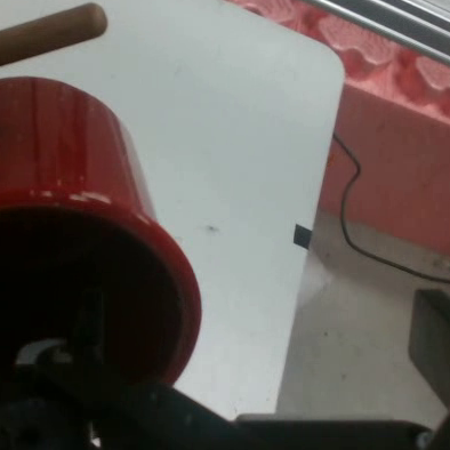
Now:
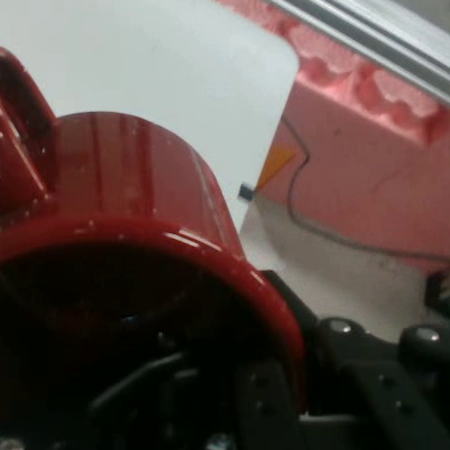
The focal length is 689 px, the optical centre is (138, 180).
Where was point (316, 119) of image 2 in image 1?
[355, 116]
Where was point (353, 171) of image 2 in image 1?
[399, 168]
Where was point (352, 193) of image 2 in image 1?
[399, 191]
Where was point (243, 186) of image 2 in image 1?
[299, 226]
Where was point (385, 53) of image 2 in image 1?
[432, 40]
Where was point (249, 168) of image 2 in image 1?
[304, 202]
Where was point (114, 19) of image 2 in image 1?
[129, 42]
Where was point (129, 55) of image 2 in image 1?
[150, 82]
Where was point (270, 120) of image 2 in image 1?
[320, 141]
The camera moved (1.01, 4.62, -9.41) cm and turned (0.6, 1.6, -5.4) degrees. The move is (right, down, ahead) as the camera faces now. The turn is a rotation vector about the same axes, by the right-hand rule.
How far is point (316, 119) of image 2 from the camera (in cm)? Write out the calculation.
In image 1: (355, 116)
Lens distortion: small
Without the rotation = (355, 116) rotated by (-0.6, -1.6, 5.4) degrees = (339, 143)
Parallax in y = 143 - 119 = 24 px
Pixels from centre = 143 - 180 = -37 px
Depth = (focal length · move down - pixels from centre · move ahead) / parallax = (689 · 4.62 - (-37) · (-9.41)) / 24 = (3183.18 - 348.17) / 24 = 2835.01 / 24 = 118.1 cm
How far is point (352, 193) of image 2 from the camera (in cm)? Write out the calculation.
In image 1: (399, 191)
Lens distortion: small
Without the rotation = (399, 191) rotated by (-0.6, -1.6, 5.4) degrees = (375, 221)
Parallax in y = 221 - 193 = 28 px
Pixels from centre = 221 - 180 = 41 px
Depth = (focal length · move down - pixels from centre · move ahead) / parallax = (689 · 4.62 - 41 · (-9.41)) / 28 = (3183.18 - (-385.81)) / 28 = 3568.99 / 28 = 127.5 cm
